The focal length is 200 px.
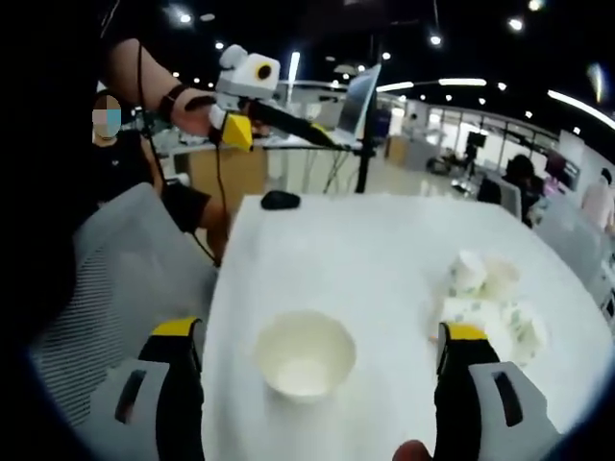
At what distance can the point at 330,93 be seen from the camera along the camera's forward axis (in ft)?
16.011

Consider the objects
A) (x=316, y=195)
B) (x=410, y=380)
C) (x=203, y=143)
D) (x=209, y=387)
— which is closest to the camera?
(x=209, y=387)

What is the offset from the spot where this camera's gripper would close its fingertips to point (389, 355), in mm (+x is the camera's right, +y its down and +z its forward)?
(70, 83, 63)

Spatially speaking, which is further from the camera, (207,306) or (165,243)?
(207,306)

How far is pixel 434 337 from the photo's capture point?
19.7cm

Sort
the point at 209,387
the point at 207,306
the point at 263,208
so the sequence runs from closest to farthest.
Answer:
the point at 209,387, the point at 207,306, the point at 263,208

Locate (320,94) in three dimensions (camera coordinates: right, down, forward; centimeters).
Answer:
(6.9, -402.2, 490.7)

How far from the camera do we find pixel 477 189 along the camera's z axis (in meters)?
3.573

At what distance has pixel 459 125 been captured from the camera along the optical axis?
407.1 cm

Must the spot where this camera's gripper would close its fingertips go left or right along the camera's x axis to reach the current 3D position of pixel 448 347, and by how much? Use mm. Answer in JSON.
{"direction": "right", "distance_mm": 47}

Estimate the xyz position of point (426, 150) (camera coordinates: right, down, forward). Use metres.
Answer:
(2.721, -2.103, 4.318)

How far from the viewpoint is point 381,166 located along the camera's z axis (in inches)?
181.11

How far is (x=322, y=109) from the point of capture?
4.923 meters

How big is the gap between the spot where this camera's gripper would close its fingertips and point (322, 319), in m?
0.016

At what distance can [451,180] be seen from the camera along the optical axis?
4438mm

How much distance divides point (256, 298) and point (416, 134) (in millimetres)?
5846

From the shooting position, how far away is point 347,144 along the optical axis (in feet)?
1.651

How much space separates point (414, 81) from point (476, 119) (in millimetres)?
1981

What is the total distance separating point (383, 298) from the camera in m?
0.268

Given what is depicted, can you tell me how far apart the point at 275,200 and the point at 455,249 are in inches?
17.16

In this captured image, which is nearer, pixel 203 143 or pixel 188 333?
pixel 188 333

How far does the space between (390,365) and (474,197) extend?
4.817 meters

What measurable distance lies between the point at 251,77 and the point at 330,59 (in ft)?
18.010

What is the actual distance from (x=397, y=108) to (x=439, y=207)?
19.021 feet

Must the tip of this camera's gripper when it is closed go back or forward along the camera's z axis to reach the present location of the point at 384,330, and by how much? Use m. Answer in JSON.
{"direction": "forward", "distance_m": 0.094}

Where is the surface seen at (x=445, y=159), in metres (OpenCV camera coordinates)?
(3.387, -1.967, 4.413)

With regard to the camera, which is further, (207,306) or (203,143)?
(203,143)
